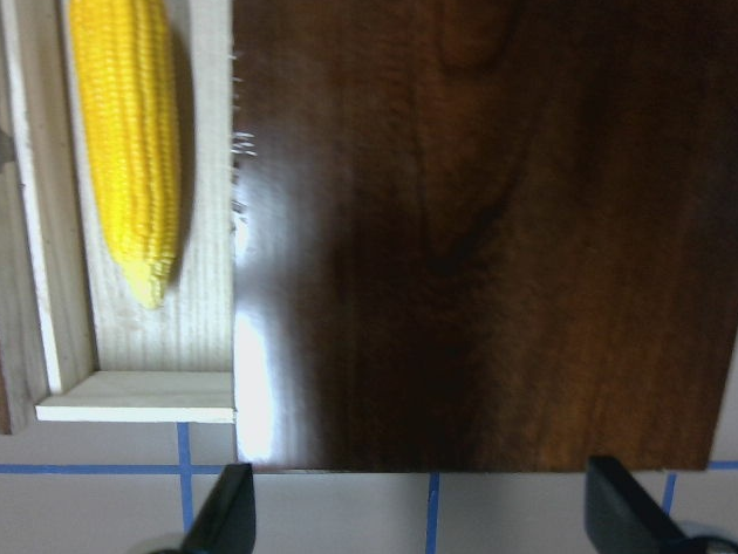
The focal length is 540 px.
(1) What distance separates the spot at pixel (42,504) from the camera? Roughly is fine.
Solution: 52 centimeters
(2) Find the distance between the spot at pixel (42,504) and the spot at pixel (343,172). Roughly is fine.
Solution: 48 centimeters
(3) So how far is the spot at pixel (462,326) from the spot at pixel (469,395)? Roughly is fine.
Solution: 3 centimeters
(4) When you look at this photo, can you tell me which of the two, the spot at pixel (60,278) or the spot at pixel (343,172), is positioned farther away from the camera that took it?
Solution: The spot at pixel (60,278)
(5) Checking: how far is the spot at pixel (462,326) from my camera right now? Roughly is fine.
Solution: 25 centimeters
(6) From where this photo was taken, how far away is the spot at pixel (469,395)? Roughly is fine.
Solution: 26 centimeters
